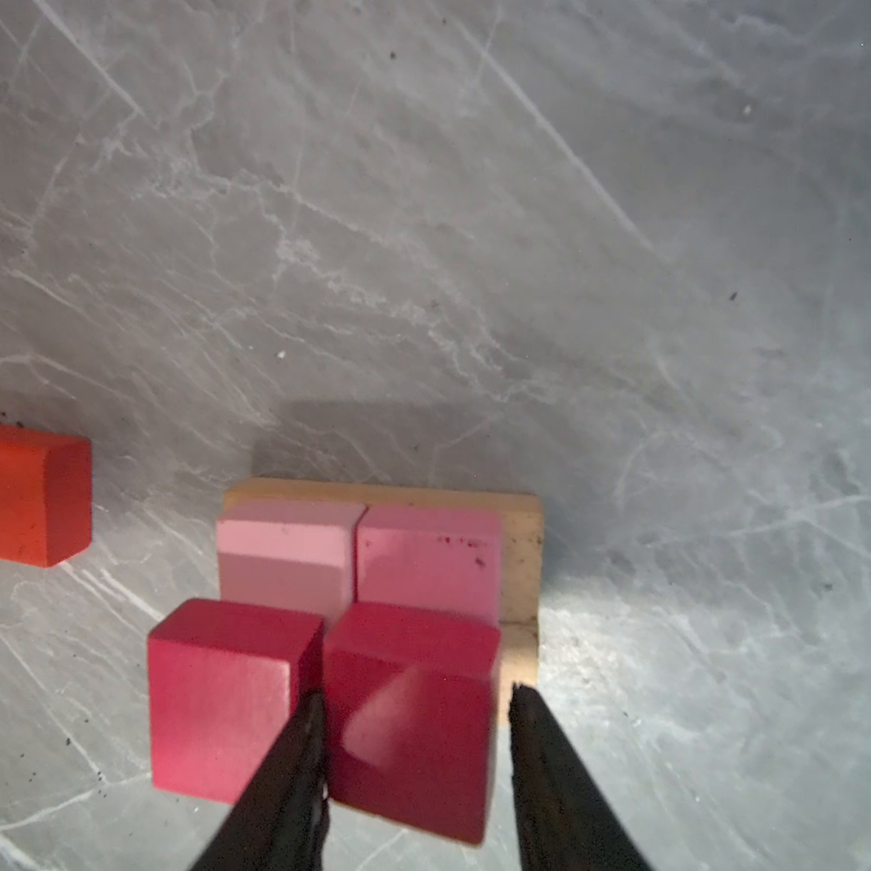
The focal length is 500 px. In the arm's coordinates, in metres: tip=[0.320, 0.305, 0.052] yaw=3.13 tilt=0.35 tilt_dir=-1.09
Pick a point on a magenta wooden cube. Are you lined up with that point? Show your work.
Magenta wooden cube: pixel (426, 552)
Where the gripper would land: (417, 714)
Offset right in the picture ≈ 0.000 m
Offset up in the picture ≈ 0.028 m
Picture right, in the arm's axes = (cos(yaw), sin(yaw)) = (cos(3.13), sin(3.13)) = (-1.000, 0.012)
Picture up, in the arm's axes = (-sin(yaw), cos(yaw)) = (-0.012, -1.000)
Move = offset right × picture right + offset up × picture up = 0.000 × (-1.000, 0.012) + 0.028 × (-0.012, -1.000) = (0.000, -0.028) m
Target = tip + move = (0.320, 0.305) + (0.000, -0.028) = (0.320, 0.277) m
Length of the move = √(0.000² + (-0.028)²) = 0.028 m
Lined up (within 0.02 m)? 0.028 ≥ 0.02, so no
